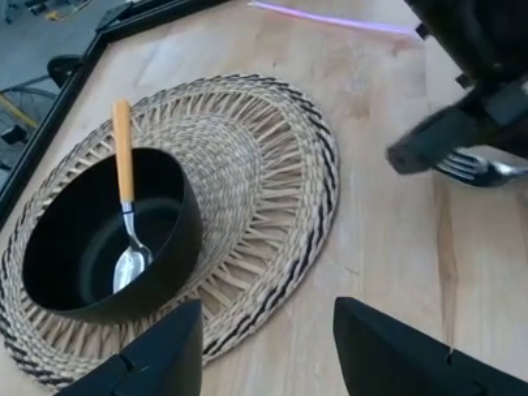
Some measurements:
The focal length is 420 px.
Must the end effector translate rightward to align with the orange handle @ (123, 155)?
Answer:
No
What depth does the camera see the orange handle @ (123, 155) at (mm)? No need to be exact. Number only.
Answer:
365
